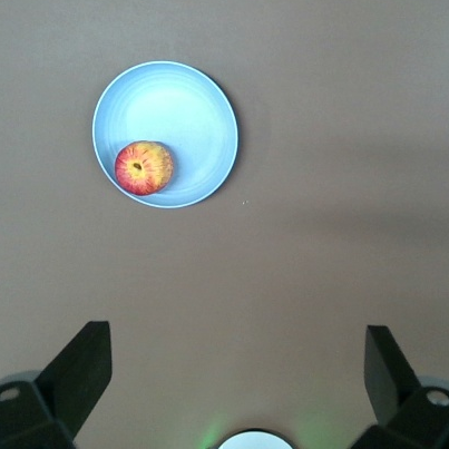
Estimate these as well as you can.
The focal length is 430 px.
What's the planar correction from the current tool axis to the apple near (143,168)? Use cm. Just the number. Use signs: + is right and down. (-15.0, -5.0)
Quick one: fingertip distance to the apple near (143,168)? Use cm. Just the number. 43.1
